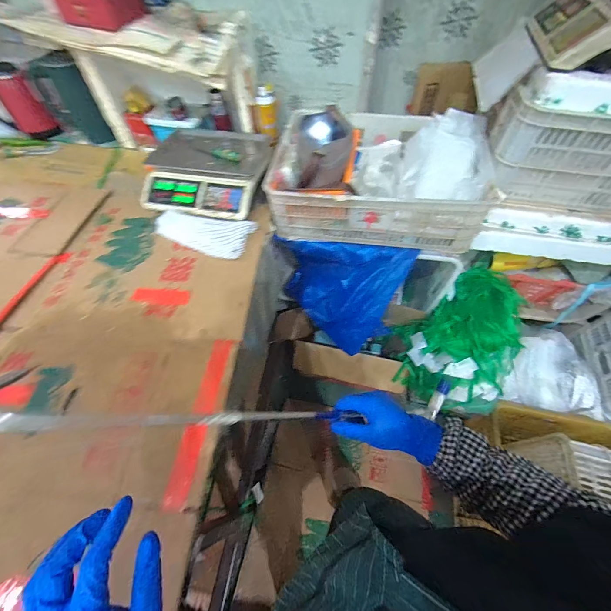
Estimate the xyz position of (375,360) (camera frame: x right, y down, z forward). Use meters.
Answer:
(0.268, 0.208, 1.065)

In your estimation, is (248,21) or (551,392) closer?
(248,21)

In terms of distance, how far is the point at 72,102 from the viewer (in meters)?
0.993

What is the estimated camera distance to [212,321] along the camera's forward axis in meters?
0.644

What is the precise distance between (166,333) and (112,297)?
0.190 m

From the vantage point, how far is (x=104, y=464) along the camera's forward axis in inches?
19.22

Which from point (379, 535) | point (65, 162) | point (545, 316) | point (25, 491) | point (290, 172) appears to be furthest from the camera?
point (545, 316)

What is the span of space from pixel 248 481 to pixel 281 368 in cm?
50.1

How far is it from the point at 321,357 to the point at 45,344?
0.807m

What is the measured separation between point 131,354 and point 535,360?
54.08 inches

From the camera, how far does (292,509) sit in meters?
1.121

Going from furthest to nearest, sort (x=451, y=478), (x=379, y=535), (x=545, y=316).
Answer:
(x=545, y=316), (x=451, y=478), (x=379, y=535)

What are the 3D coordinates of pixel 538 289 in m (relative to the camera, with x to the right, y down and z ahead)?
(0.899, -0.063, 1.081)

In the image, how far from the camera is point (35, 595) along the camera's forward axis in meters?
0.198

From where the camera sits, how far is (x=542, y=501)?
0.308 meters

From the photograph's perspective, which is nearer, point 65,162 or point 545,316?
point 65,162

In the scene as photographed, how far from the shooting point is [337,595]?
217mm

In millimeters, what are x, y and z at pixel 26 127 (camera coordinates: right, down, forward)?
(-1072, -683, 1074)

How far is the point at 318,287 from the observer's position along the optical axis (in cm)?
98.9

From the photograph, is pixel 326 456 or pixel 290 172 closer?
pixel 290 172

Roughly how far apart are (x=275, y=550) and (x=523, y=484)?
1074mm

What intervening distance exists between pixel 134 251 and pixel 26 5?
93.9 cm

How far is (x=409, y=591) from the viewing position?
0.635 feet
